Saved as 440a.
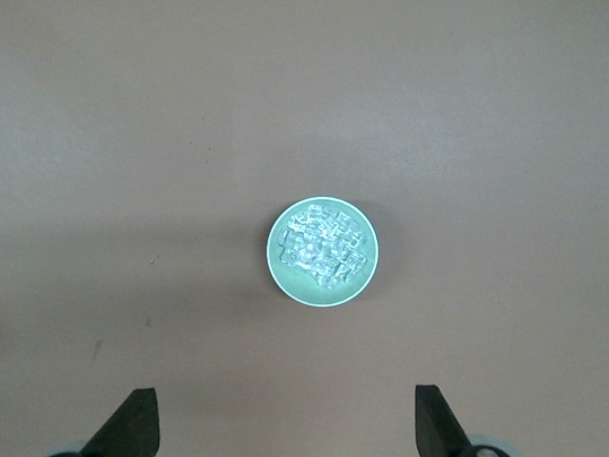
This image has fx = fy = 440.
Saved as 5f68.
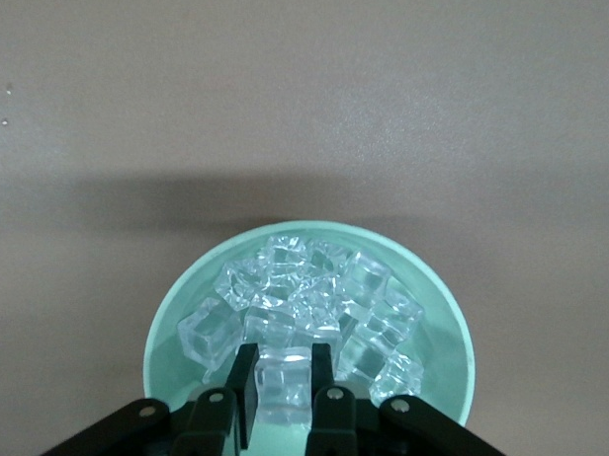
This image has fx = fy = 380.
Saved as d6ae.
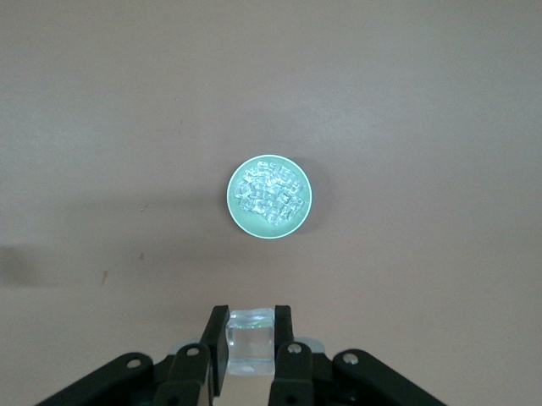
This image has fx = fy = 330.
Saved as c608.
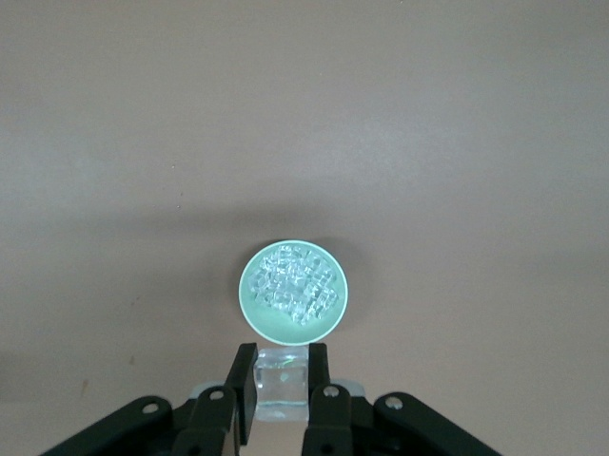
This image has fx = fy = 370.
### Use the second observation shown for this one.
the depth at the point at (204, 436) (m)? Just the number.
0.092

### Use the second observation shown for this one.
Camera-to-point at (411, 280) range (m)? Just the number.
0.166

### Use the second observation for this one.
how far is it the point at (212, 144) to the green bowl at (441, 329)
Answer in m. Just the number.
0.138

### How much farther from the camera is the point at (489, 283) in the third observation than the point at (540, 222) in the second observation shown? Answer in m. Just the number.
0.392

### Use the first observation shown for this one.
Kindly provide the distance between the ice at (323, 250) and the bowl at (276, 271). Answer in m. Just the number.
0.065

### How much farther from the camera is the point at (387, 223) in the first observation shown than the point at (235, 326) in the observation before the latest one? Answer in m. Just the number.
0.424

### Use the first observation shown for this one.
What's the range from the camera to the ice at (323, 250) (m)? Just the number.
0.557

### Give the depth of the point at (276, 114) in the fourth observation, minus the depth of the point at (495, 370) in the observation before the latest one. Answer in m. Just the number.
-0.141

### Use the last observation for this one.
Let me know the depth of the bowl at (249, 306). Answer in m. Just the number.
0.471

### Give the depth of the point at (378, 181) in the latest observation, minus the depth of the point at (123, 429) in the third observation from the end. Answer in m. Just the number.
0.386

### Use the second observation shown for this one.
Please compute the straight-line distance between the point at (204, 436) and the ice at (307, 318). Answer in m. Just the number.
0.088

